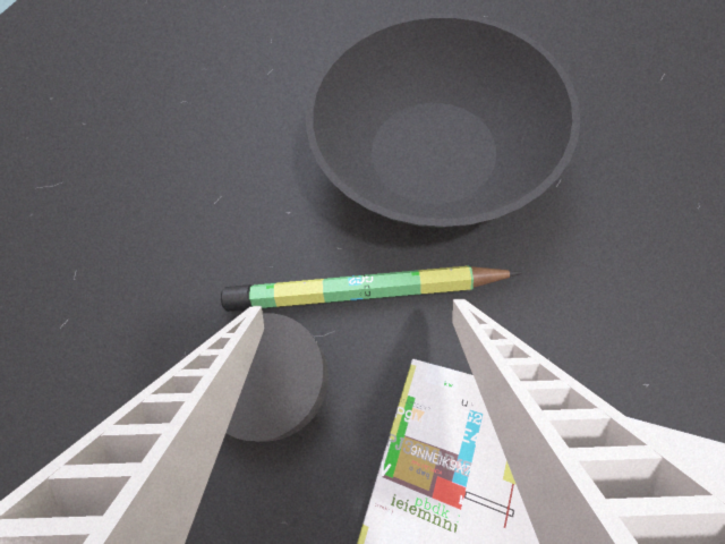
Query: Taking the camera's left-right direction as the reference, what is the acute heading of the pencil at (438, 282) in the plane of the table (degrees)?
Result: 4
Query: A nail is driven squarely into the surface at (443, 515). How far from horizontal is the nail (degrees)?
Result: 74
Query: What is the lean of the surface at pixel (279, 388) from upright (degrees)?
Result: 90
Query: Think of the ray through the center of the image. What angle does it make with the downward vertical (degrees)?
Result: 22
